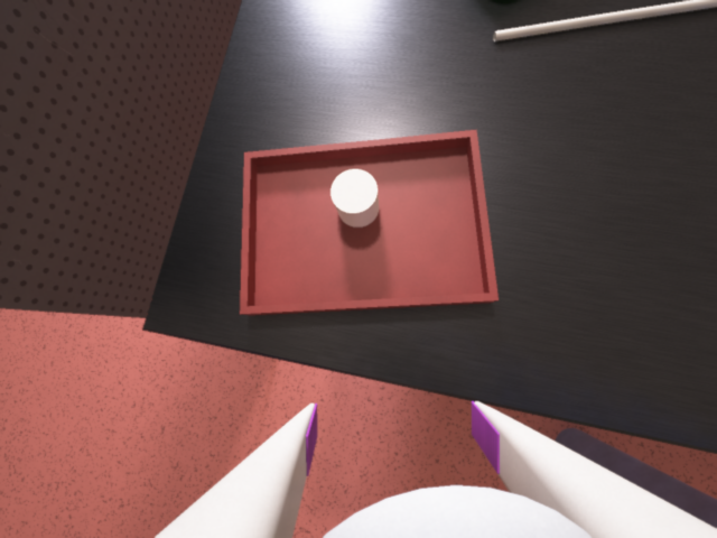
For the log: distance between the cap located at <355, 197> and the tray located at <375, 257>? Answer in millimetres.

Taking depth into account, the cap located at <355, 197> and the tray located at <375, 257> are 39 mm apart.

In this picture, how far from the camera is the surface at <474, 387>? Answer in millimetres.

Measured from the camera, the surface at <474, 387> is 185 mm away.

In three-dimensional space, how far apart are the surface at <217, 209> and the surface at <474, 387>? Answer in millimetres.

Between the surface at <217, 209> and the surface at <474, 387>, the distance is 195 mm.

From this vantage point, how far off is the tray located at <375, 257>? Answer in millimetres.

Seen from the camera, the tray located at <375, 257> lies at a depth of 202 mm.

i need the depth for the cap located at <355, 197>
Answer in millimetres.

Measured from the camera, the cap located at <355, 197> is 184 mm away.

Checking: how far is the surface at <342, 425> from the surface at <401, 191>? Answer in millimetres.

Measured point to point, the surface at <342, 425> and the surface at <401, 191> are 820 mm apart.

